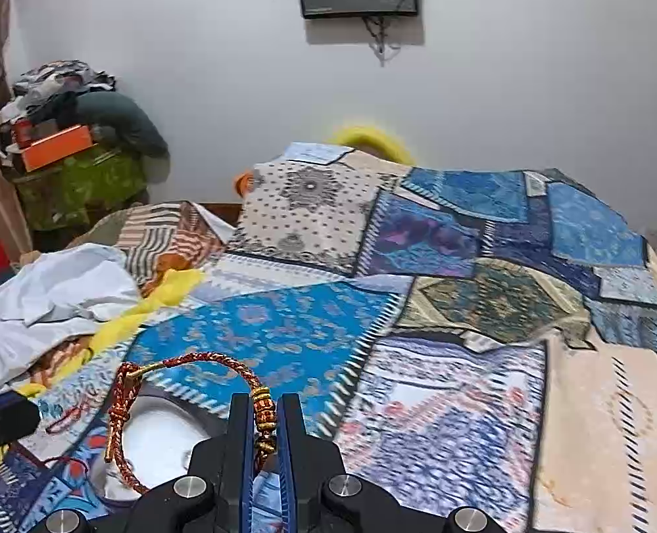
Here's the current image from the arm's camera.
Would you say pixel (81, 271) or pixel (317, 409) is farther from the camera?
Answer: Pixel (81, 271).
What's the camera depth reading for pixel (320, 487)?
Answer: Approx. 7.7cm.
Depth of pixel (36, 516) from the viewer?
Answer: Approx. 21.3cm.
Taking depth into account, what's the distance between pixel (36, 516) and pixel (581, 426)?
Answer: Approx. 44.4cm.
